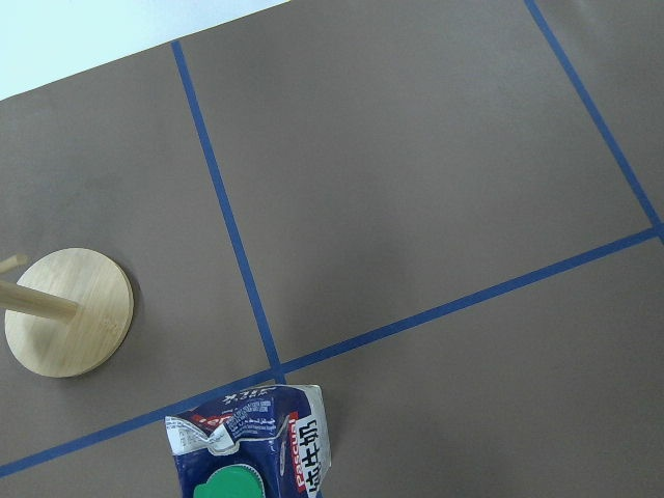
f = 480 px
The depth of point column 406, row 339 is 0.461 m.
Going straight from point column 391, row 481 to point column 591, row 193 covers 0.341 m.
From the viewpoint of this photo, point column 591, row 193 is 0.487 m away.
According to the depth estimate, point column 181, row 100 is 0.544 m from the camera.
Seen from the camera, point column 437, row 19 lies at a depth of 0.550 m.
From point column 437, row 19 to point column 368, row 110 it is 0.139 m.
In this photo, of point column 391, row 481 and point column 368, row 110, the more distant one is point column 368, row 110.
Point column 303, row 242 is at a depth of 0.492 m.
